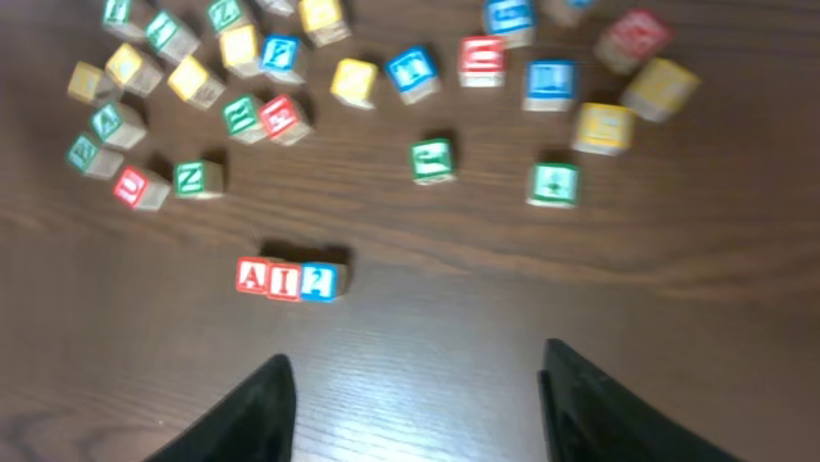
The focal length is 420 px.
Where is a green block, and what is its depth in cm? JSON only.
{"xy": [431, 155], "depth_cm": 33.5}
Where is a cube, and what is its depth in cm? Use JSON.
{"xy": [661, 89], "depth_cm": 30.6}
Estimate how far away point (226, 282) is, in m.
0.396
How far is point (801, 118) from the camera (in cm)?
31.7
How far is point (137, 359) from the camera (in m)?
0.409
